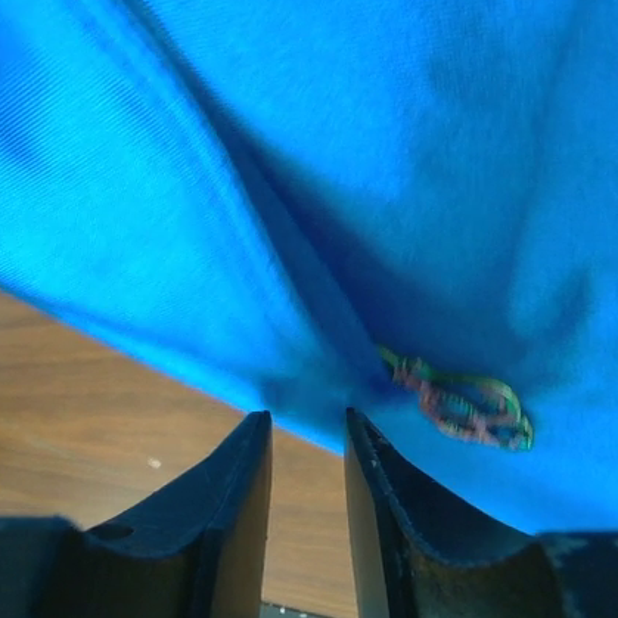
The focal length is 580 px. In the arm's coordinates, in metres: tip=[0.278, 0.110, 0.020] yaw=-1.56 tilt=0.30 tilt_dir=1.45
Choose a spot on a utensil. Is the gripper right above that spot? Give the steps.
Utensil: pixel (455, 401)
Where the gripper would land: (310, 410)
Error right in the picture: about 0.034 m
Error up in the picture: about 0.012 m
Picture right, in the arm's axes = (cos(yaw), sin(yaw)) = (cos(-1.56), sin(-1.56)) = (0.011, -1.000)
Picture up, in the arm's axes = (-sin(yaw), cos(yaw)) = (1.000, 0.011)
Move = error right * picture right + error up * picture up = 0.034 * (0.011, -1.000) + 0.012 * (1.000, 0.011) = (0.012, -0.034) m
New position = tip + move = (0.278, 0.110) + (0.012, -0.034) = (0.290, 0.076) m
Length of the move = sqrt(0.012^2 + (-0.034)^2) = 0.036 m
Lined up (within 0.02 m)? 0.036 >= 0.02, so no
